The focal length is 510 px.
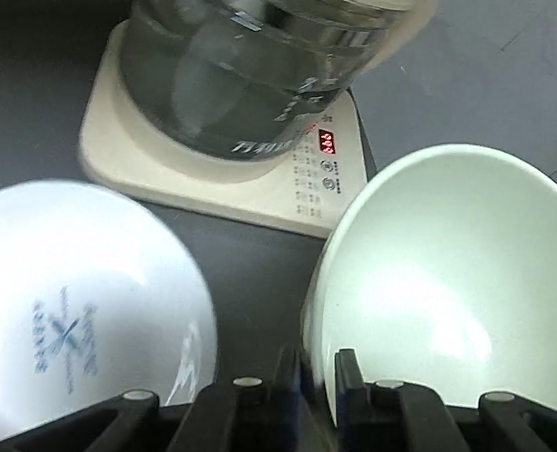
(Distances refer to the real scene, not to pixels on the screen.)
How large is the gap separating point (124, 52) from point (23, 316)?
0.170 m

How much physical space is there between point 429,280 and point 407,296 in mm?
12

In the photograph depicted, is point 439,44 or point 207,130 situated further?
point 439,44

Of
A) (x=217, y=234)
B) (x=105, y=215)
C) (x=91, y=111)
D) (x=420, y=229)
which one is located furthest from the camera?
(x=217, y=234)

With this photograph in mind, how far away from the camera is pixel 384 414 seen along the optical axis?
3.91 inches

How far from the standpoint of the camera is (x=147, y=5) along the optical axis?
0.843 feet

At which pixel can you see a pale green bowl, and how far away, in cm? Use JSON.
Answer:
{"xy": [474, 289], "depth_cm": 21.0}

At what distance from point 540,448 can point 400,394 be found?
0.035 metres

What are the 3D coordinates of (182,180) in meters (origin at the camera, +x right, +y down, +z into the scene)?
(-0.062, -0.029, 0.319)

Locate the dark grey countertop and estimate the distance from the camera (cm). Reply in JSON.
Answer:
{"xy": [7, 75], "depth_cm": 32.0}

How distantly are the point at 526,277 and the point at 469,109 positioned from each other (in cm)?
47.7

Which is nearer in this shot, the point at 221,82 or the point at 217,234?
the point at 221,82

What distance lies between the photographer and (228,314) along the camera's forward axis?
1.044 ft

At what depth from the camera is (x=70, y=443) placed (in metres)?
0.078

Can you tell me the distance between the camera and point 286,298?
342mm

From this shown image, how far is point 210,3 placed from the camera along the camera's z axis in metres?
0.224

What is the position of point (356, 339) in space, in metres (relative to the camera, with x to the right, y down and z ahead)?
(0.031, 0.046, 0.199)

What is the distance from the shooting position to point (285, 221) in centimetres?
34.6

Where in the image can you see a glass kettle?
(258, 61)

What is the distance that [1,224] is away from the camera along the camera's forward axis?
0.251 metres
